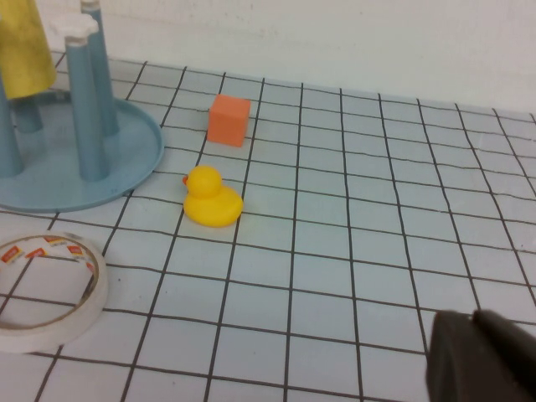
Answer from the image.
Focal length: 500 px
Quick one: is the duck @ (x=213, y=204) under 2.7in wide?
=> Yes.
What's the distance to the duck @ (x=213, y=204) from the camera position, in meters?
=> About 0.414m.
